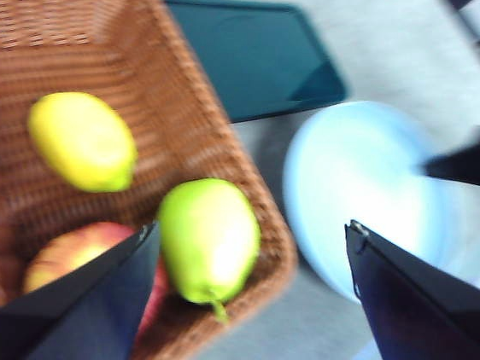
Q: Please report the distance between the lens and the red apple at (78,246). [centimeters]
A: 20.9
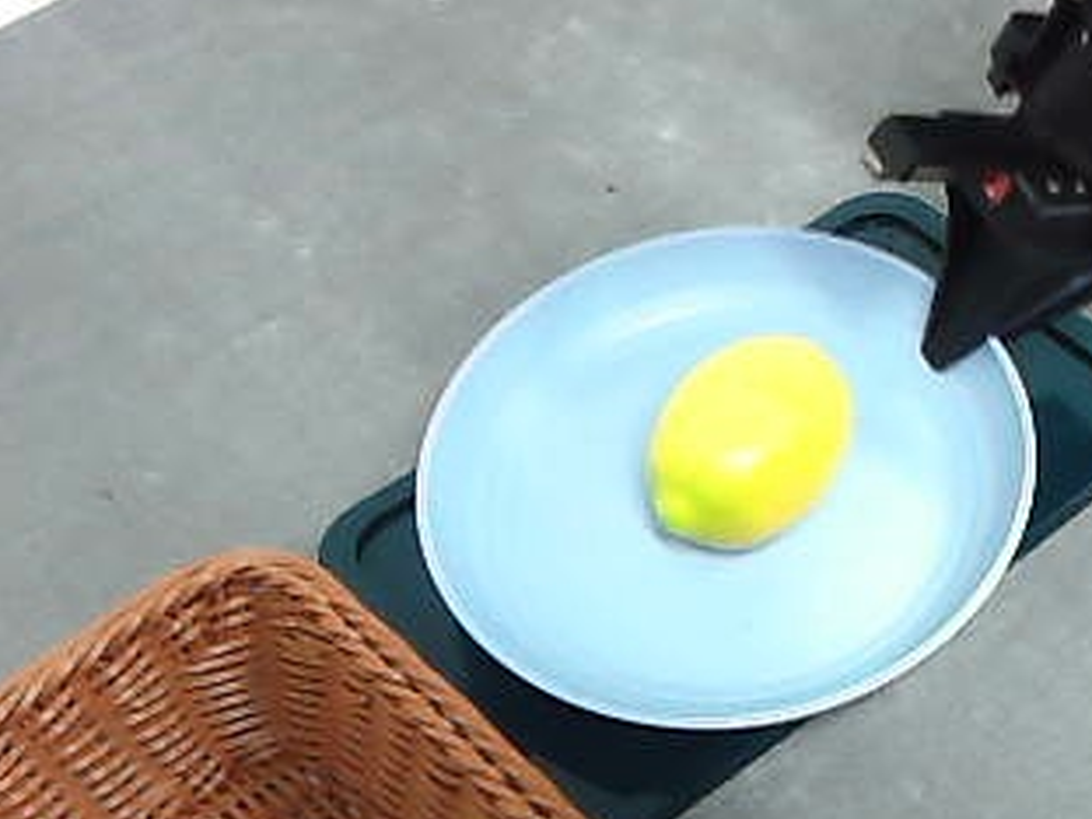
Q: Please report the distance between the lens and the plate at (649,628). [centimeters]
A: 51.1
